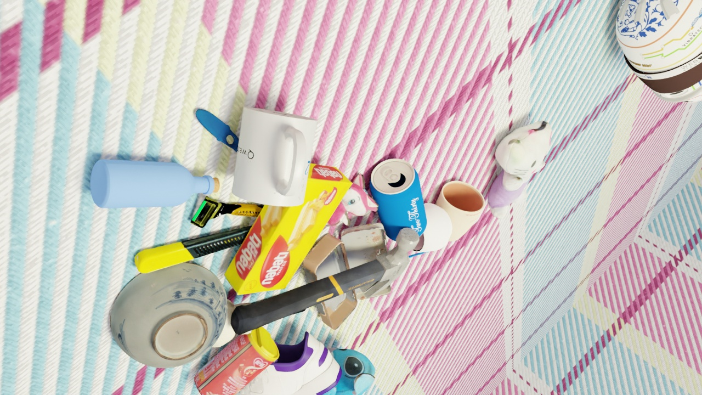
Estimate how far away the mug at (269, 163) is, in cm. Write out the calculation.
Endpoints: (279, 111), (264, 204)
Real size ≈ 10.4 cm
Size in pixels = √((279 - 264)² + (204 - 111)²) = 94 px
Focal length ≈ 500 px
Distance = focal length × real size / size in pixels = 500 × 10.4 / 94 = 55.3 cm
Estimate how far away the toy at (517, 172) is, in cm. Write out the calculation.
Endpoints: (550, 125), (488, 205)
Real size ≈ 21.3 cm
Size in pixels = √((550 - 488)² + (205 - 125)²) = 101 px
Distance = focal length × real size / size in pixels = 500 × 21.3 / 101 = 105.4 cm
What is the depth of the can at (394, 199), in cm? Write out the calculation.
Endpoints: (380, 162), (395, 239)
Real size ≈ 13.0 cm
Size in pixels = √((395 - 380)² + (239 - 162)²) = 78 px
Distance = focal length × real size / size in pixels = 500 × 13.0 / 78 = 83.3 cm
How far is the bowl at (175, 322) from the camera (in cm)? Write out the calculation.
Endpoints: (109, 315), (226, 315)
Real size ≈ 14.7 cm
Size in pixels = 226 - 109 = 117 px
Distance = focal length × real size / size in pixels = 500 × 14.7 / 117 = 62.8 cm
